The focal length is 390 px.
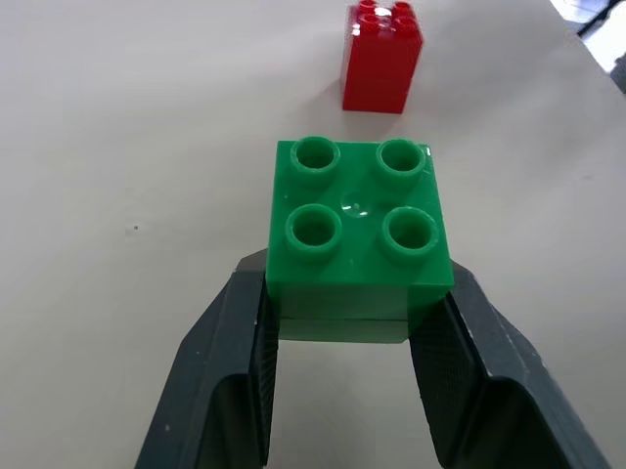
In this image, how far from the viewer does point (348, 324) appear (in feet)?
0.275

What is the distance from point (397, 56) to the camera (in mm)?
178

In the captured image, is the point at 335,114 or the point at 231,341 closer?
the point at 231,341

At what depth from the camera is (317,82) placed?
209 mm

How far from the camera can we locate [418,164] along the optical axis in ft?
0.249

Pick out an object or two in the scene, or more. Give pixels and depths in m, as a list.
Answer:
- red cube [381, 56]: 0.179 m

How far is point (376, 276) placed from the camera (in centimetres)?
6.9

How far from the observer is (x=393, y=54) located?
17.8 centimetres

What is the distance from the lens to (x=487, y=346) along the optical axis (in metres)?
0.062

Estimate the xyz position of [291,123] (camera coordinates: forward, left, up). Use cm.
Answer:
(18.8, 1.0, 5.5)

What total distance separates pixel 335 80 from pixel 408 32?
0.165 ft

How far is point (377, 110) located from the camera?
7.81 inches

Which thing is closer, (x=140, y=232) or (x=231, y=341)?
(x=231, y=341)

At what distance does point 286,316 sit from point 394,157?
0.041 m

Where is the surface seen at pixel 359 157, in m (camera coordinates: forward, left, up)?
(0.082, -0.010, 0.017)

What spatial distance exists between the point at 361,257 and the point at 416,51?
0.471 ft

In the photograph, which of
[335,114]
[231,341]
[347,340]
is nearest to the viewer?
[231,341]
